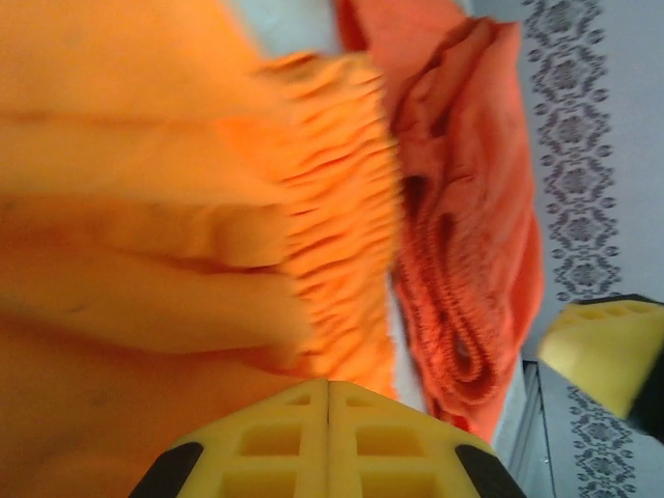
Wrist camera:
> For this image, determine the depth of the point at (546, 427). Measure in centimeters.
Depth: 60.2 cm.
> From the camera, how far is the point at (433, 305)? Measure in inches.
I'd say 9.8 in.
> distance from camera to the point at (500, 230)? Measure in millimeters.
Estimated at 276 mm.
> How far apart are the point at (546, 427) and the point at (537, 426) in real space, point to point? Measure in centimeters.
The distance is about 6.0 cm.
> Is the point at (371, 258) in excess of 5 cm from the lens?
Yes
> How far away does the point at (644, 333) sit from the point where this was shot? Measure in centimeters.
About 18.3 cm from the camera.
